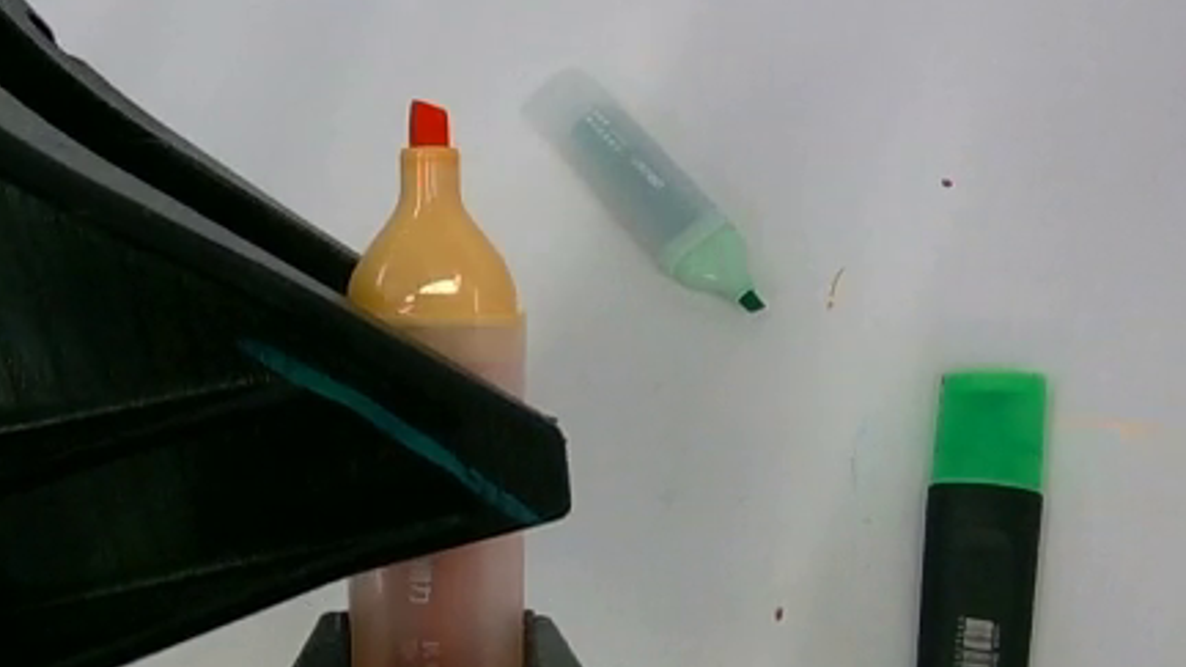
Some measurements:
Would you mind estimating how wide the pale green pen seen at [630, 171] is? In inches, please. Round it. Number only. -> 1
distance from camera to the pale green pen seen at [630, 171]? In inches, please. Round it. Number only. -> 13
